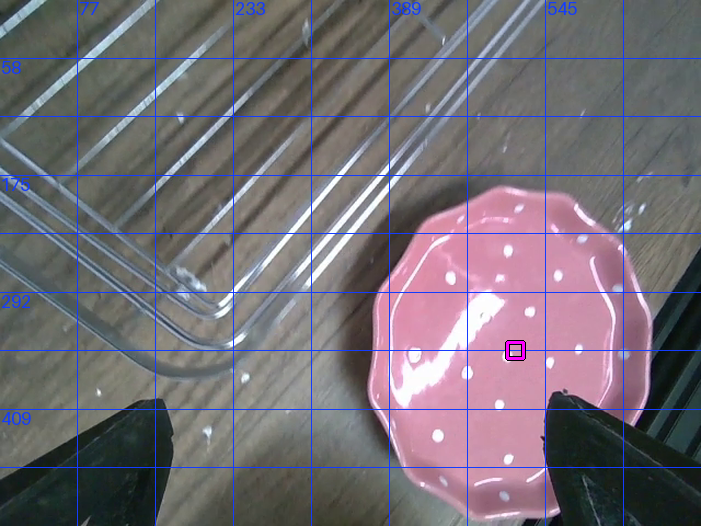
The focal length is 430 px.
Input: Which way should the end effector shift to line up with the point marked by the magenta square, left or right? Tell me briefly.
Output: Right, judging by the image.
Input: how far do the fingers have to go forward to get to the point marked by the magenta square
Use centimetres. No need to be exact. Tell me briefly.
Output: Something like 15 cm.
